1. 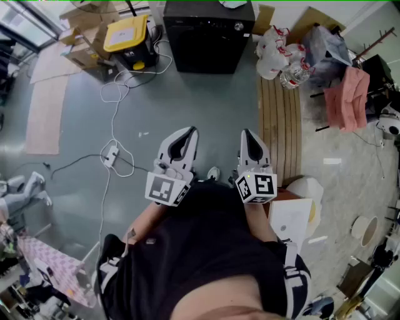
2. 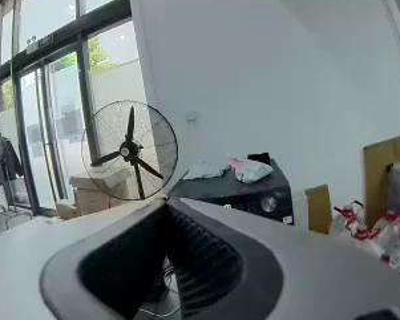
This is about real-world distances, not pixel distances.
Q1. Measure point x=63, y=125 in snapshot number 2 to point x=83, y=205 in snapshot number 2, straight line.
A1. About 1.45 meters, straight-line.

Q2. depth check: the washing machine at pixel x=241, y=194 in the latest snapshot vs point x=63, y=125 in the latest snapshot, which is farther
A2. Point x=63, y=125 in the latest snapshot, by depth.

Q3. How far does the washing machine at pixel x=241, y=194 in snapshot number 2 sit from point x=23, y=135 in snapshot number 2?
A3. They're about 4.12 meters apart.

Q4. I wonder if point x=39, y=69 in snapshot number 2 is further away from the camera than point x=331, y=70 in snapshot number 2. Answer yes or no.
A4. yes

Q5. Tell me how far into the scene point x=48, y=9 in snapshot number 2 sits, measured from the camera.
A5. That's 2.22 meters.

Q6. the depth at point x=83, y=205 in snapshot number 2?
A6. It's roughly 2.10 meters from the lens.

